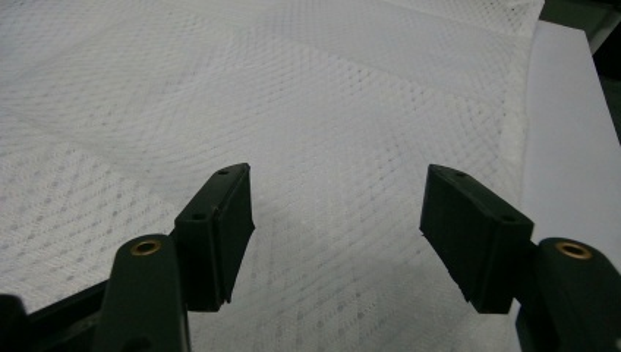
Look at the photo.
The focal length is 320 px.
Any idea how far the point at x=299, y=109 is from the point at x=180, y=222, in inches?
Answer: 5.1 in
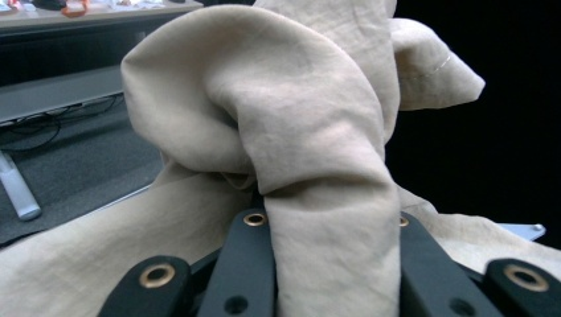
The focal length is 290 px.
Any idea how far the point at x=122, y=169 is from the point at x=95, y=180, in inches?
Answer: 4.8 in
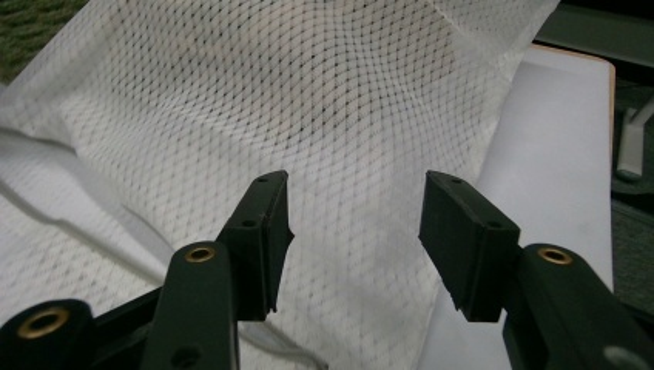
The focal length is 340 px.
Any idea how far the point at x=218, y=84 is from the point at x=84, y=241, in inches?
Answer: 4.7 in
